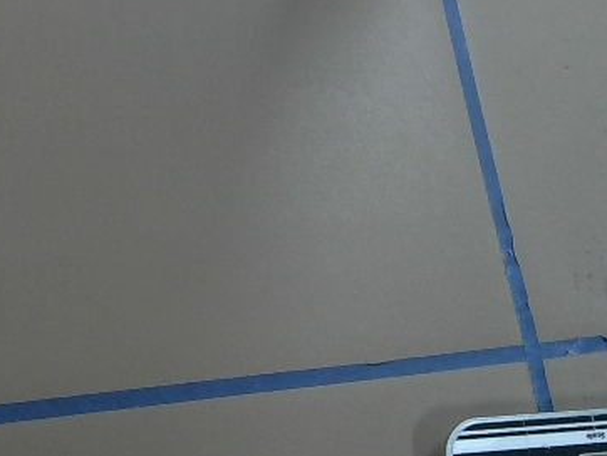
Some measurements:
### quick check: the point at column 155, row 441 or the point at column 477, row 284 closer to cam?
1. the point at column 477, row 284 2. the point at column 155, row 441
2

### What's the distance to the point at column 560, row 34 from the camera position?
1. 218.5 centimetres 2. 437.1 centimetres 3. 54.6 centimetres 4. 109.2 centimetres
3

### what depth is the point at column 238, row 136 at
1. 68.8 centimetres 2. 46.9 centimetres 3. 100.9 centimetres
2

